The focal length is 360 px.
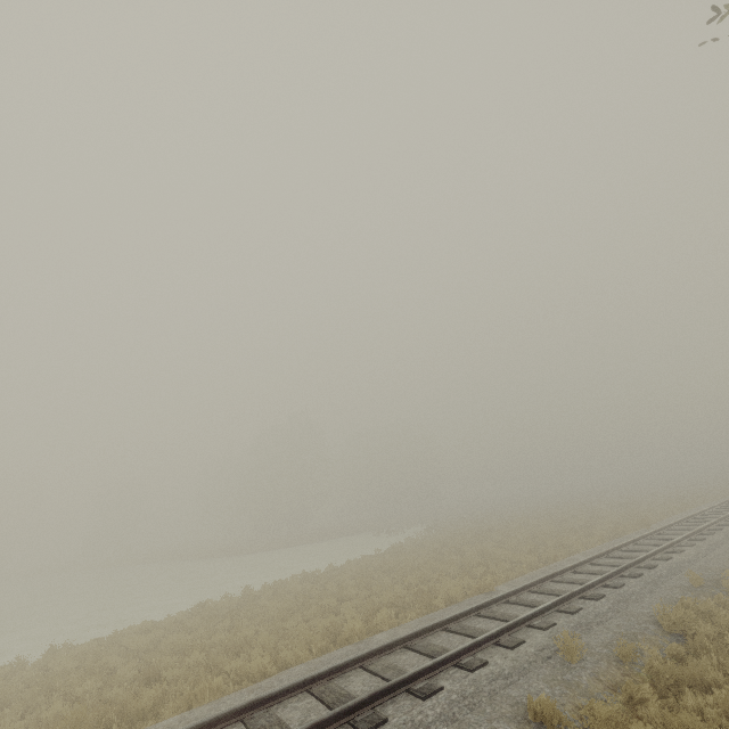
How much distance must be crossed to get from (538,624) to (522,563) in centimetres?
971

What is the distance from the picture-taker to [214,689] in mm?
7906

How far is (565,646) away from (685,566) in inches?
317

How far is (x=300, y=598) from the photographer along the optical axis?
49.3ft

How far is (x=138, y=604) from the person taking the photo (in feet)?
78.7

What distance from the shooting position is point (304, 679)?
6996 millimetres

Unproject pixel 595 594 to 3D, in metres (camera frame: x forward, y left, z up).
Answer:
(9.88, -6.25, -6.22)

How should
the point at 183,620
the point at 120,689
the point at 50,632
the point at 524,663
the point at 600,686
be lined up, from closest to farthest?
the point at 600,686, the point at 524,663, the point at 120,689, the point at 183,620, the point at 50,632

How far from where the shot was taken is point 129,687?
9.19 m

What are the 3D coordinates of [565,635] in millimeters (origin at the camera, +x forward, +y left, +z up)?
(7102, -3917, -5271)

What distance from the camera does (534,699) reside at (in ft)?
19.7

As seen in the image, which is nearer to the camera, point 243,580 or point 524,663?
point 524,663

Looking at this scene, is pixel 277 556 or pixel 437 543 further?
pixel 277 556

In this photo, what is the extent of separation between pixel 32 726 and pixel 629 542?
19.5m

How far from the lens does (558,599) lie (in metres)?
9.35

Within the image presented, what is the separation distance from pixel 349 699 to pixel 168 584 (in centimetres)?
3080

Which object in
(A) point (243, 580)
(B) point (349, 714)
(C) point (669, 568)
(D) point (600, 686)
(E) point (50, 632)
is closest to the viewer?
(B) point (349, 714)

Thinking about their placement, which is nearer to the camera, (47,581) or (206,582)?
(206,582)
